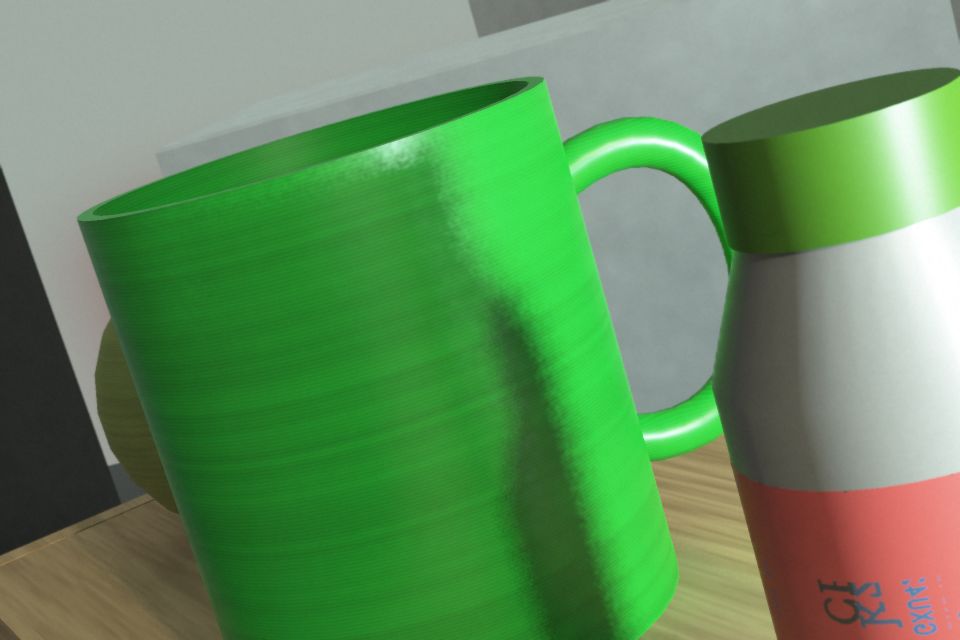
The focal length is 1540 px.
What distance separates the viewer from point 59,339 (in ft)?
7.575

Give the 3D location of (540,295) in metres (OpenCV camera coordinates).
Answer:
(0.010, -0.004, 0.266)

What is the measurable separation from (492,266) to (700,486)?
4.27 inches

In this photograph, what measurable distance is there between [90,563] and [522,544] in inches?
7.65

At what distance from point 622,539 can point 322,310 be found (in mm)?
72

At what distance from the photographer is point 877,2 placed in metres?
1.519

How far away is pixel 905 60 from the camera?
1.530 m

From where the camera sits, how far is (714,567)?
30.1 cm

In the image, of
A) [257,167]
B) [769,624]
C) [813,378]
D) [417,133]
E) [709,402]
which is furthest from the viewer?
[257,167]

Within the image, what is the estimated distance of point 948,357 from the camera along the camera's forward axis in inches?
6.44

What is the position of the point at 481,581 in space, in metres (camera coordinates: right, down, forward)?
(0.000, 0.045, 0.263)

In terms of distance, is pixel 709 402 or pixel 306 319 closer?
pixel 306 319

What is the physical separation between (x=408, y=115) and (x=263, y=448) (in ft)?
0.317

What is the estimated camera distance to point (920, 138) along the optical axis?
6.48 inches

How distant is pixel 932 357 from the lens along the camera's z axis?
0.164 meters

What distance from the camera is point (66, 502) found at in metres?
2.346

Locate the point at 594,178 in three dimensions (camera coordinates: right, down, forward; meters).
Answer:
(0.022, -0.027, 0.297)

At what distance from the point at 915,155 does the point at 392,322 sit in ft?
0.355

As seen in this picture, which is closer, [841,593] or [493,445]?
[841,593]

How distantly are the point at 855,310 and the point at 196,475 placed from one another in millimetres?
142

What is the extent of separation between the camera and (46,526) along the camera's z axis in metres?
2.359

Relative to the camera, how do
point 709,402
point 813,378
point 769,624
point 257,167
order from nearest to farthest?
point 813,378 < point 769,624 < point 709,402 < point 257,167
